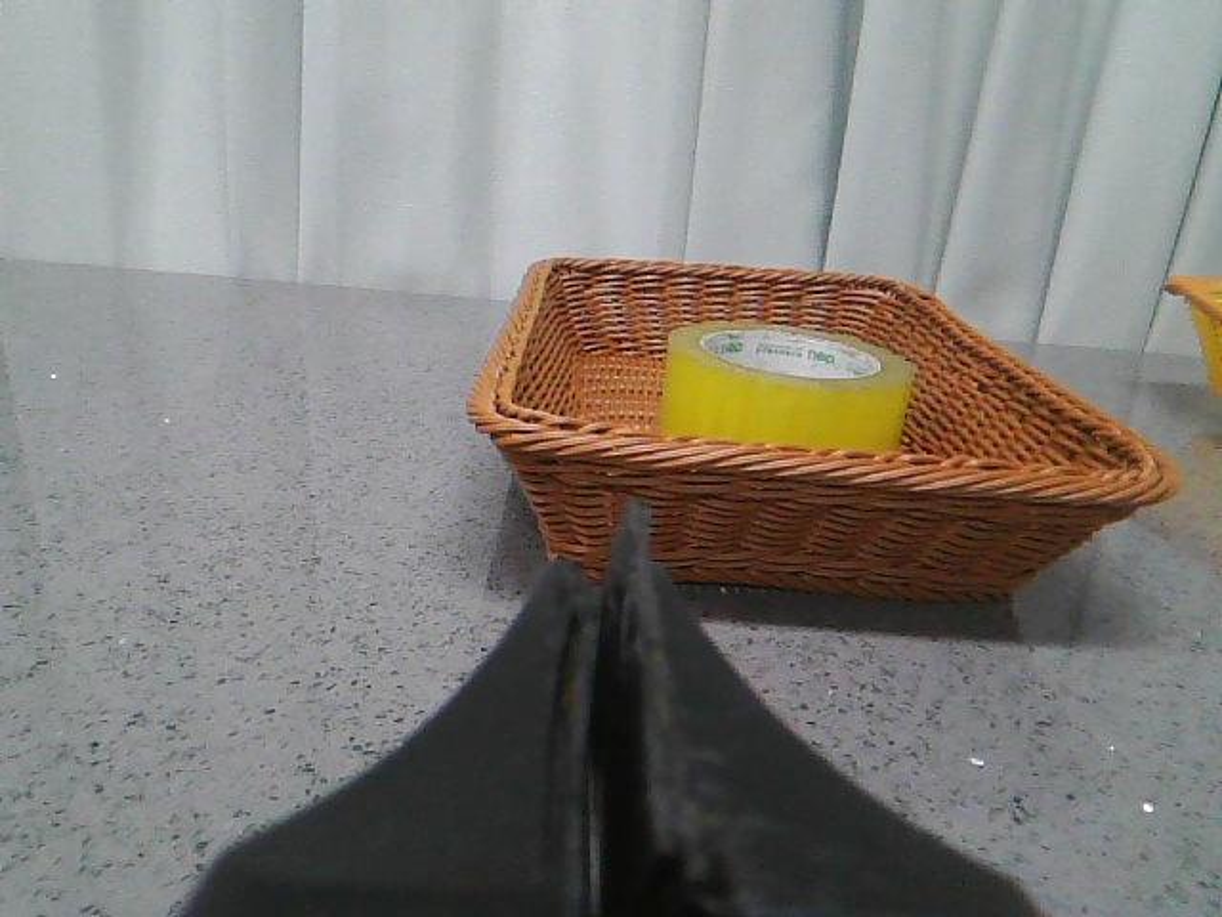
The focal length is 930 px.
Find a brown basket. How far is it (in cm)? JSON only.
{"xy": [1012, 469], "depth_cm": 30.0}
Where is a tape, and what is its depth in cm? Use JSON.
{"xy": [745, 381], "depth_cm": 38.1}
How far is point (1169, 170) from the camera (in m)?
0.748
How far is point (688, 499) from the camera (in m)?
0.309
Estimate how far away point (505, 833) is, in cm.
6.3
